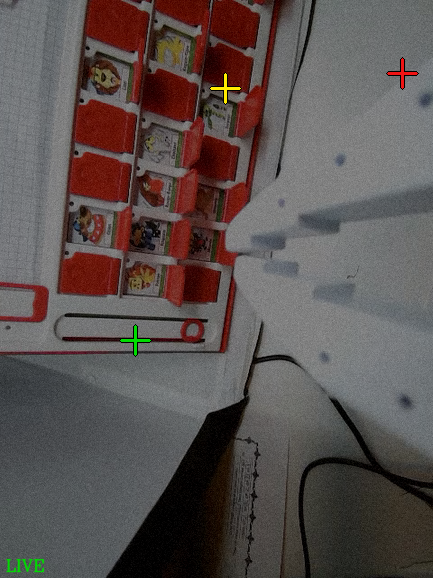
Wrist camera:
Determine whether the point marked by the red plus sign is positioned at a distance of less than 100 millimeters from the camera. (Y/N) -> N
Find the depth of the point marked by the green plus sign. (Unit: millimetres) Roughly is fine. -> Around 234 millimeters.
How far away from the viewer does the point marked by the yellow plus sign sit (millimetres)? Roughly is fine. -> It's 231 millimeters away.
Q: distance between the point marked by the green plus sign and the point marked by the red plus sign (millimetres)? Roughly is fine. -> They're about 276 millimeters apart.
